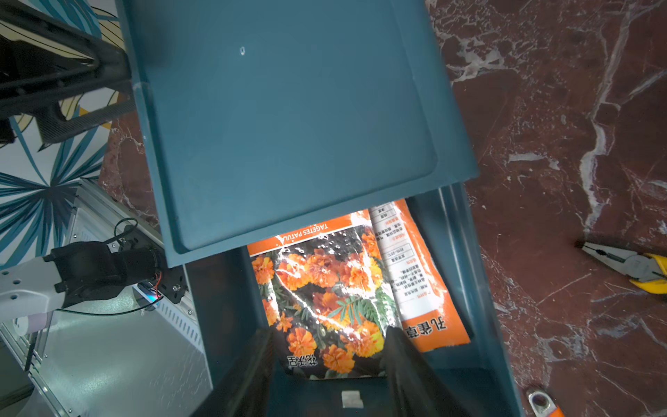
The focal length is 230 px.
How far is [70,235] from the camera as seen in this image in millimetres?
601

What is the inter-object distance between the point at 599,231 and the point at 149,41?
44.4cm

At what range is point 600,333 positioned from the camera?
0.25m

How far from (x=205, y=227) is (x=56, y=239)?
0.76m

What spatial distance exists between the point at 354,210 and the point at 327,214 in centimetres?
1.4

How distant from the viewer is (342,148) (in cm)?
11.9

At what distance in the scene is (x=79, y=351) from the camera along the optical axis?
0.60 m

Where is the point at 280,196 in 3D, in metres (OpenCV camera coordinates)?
(-0.026, -0.004, 0.131)

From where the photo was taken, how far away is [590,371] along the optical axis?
255 millimetres

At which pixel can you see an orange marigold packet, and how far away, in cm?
(325, 299), 18.7 cm

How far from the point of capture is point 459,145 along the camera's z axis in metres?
0.10

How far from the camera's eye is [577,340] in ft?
0.85

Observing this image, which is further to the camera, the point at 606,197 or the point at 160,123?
the point at 606,197

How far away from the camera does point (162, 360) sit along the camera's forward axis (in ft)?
1.61

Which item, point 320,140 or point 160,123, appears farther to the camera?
point 160,123

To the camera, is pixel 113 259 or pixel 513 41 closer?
pixel 513 41

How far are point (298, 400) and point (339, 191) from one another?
0.522 ft

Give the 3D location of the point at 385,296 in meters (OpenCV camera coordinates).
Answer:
(0.042, 0.062, 0.171)
